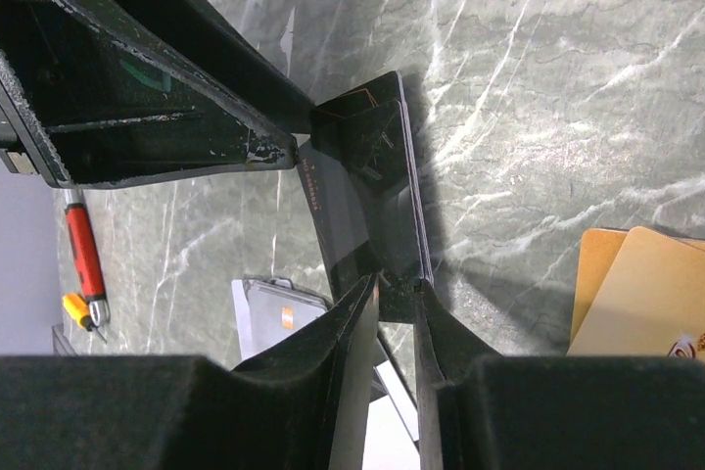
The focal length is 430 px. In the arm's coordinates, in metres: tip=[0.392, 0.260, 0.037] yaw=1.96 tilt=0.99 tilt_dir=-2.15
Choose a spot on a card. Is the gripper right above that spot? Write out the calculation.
Card: pixel (683, 305)
Going straight down, the gripper lands at: (435, 275)
Error right in the image ≈ 0.084 m
Error up in the image ≈ 0.005 m, ignoring height (the point only appears below the landing spot because of the viewpoint)
Image right, in the arm's axes = (cos(yaw), sin(yaw)) = (cos(1.96), sin(1.96)) = (-0.379, 0.925)
Image up, in the arm's axes = (-sin(yaw), cos(yaw)) = (-0.925, -0.379)
Move = error right · image right + error up · image up = 0.084 · (-0.379, 0.925) + 0.005 · (-0.925, -0.379) = (-0.036, 0.076) m
New position = tip + move = (0.392, 0.260) + (-0.036, 0.076) = (0.356, 0.336) m
Length of the move = √((-0.036)² + 0.076²) = 0.084 m
Lined up (within 0.02 m)? 0.084 ≥ 0.02, so no
